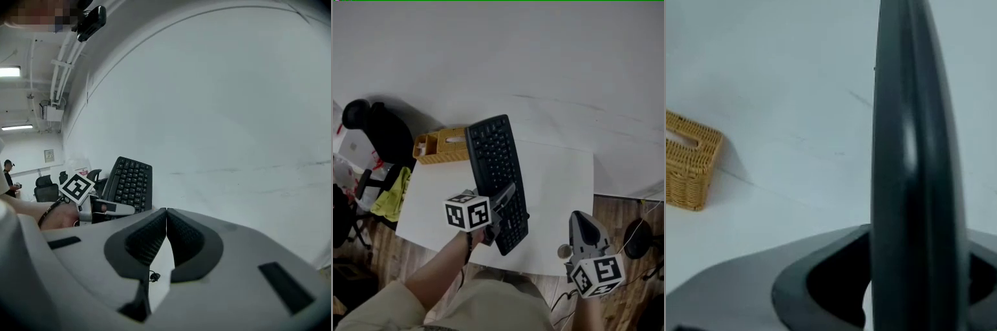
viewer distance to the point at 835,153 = 40.3 centimetres
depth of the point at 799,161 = 41.4 centimetres
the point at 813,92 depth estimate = 33.4 centimetres
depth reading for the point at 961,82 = 30.4 centimetres
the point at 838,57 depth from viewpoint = 29.7 centimetres
